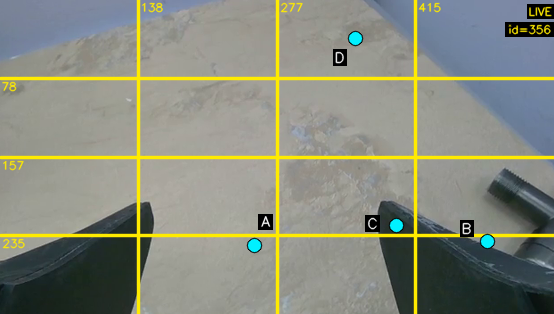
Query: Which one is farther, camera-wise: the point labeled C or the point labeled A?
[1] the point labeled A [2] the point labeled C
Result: [1]
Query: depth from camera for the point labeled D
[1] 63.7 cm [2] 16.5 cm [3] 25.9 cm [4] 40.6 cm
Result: [4]
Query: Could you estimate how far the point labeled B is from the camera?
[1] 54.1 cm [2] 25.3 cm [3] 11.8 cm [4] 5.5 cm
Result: [2]
